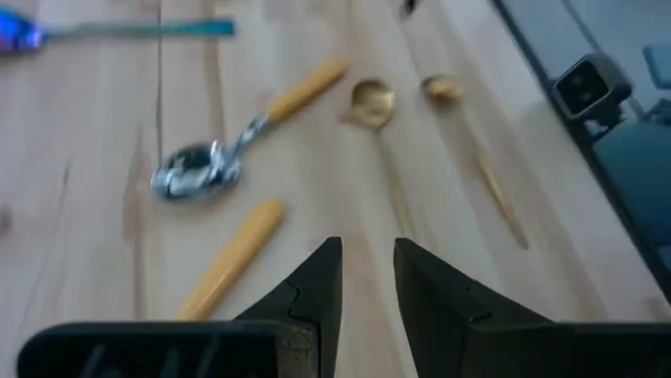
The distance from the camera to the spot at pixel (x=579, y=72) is 32cm.
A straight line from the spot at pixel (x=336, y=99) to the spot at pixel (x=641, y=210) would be 29cm long.
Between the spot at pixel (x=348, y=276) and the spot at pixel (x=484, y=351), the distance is 17cm.
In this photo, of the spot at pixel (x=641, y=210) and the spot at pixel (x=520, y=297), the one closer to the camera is the spot at pixel (x=520, y=297).
